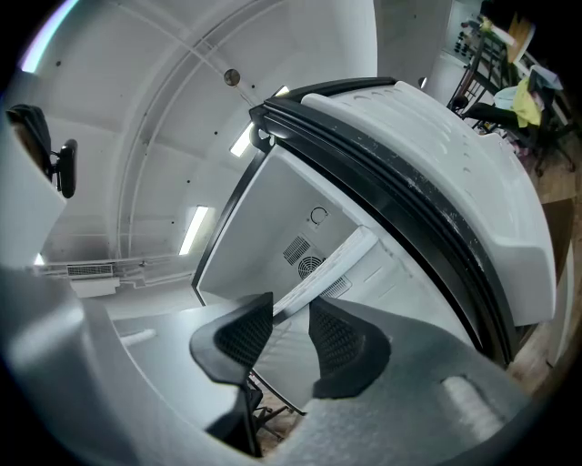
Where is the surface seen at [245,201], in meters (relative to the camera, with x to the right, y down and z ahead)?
(-0.070, -0.041, 0.208)

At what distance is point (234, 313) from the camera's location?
0.07m

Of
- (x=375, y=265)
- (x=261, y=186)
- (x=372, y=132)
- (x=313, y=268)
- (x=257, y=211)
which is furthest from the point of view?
(x=313, y=268)

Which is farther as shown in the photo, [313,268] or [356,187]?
[313,268]

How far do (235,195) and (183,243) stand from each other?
2.75m

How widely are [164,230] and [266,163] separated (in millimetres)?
3513

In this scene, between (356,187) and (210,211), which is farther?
(210,211)

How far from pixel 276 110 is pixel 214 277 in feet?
1.13

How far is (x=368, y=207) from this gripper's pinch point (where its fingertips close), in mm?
110

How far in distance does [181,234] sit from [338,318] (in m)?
3.82

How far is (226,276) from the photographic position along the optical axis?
32.7 centimetres

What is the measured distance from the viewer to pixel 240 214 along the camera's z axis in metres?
0.22

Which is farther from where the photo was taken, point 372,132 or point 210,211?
point 210,211

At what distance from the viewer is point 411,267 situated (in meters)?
0.11

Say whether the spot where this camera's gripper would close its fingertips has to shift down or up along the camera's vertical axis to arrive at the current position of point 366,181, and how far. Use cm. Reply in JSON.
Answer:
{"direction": "up", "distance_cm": 8.6}

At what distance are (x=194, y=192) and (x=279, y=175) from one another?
119.60 inches

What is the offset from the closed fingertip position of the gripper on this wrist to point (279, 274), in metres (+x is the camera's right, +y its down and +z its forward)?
(-0.028, 0.096, 0.313)

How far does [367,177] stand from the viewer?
8.8cm

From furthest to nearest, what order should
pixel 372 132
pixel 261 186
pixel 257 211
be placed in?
1. pixel 257 211
2. pixel 261 186
3. pixel 372 132

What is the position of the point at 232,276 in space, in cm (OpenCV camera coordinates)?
(-15.9, 13.4, 34.7)

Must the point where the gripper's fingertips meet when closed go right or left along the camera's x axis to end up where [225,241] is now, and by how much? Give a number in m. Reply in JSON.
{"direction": "left", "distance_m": 0.116}

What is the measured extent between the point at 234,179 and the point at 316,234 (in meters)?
3.17

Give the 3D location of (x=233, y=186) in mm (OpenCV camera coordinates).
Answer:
(-1383, -995, 3097)

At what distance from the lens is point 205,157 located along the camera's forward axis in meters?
2.13

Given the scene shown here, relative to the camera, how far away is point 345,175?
4.08 inches

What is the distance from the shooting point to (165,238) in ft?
8.26

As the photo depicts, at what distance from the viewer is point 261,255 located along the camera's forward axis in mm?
386
